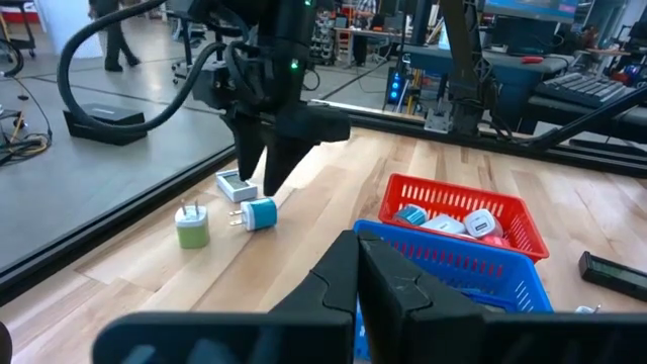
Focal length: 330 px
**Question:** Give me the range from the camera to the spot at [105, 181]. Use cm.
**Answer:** roughly 203.8 centimetres

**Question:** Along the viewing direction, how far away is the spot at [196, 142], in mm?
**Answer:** roughly 2686 millimetres

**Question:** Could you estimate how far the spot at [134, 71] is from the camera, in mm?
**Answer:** roughly 4622 millimetres

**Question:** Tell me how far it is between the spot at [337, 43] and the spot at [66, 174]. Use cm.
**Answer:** roughly 421.0 centimetres

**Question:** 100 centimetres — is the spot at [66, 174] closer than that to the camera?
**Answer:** no

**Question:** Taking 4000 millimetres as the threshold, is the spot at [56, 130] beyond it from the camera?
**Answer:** no

